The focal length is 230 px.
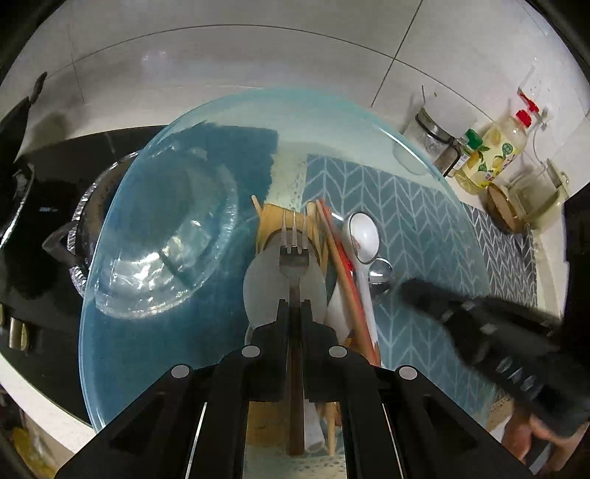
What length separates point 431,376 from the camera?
196 millimetres

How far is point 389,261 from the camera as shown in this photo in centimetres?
24.8

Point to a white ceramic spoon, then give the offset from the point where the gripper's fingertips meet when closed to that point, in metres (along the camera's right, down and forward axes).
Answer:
(363,235), offset (0.069, -0.049, 0.093)

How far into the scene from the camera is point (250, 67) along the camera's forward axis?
0.888 feet

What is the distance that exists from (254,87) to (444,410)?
427 millimetres

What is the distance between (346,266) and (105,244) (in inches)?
7.15

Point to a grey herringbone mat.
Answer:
[509,258]

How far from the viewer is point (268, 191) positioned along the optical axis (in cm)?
24.1

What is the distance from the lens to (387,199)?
11.44 inches

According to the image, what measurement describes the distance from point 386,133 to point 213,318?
0.223 meters

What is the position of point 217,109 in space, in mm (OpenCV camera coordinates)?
(-54, -98, 130)

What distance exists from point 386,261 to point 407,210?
0.365 feet

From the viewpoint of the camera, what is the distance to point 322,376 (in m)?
0.067

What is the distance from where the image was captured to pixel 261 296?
13.2cm

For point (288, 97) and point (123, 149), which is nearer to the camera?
point (288, 97)

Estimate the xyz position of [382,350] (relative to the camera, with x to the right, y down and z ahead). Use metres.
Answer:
(0.089, 0.102, 0.203)

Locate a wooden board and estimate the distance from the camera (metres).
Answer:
(271, 221), 0.201 metres

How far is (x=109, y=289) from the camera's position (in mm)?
167

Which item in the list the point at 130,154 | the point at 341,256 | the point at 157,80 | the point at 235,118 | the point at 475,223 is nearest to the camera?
the point at 235,118

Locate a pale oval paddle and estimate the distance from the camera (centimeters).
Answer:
(265, 287), 13.5 centimeters

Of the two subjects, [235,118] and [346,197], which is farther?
[346,197]

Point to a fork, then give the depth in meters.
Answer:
[294, 258], 0.148 meters

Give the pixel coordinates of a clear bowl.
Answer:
(162, 243)
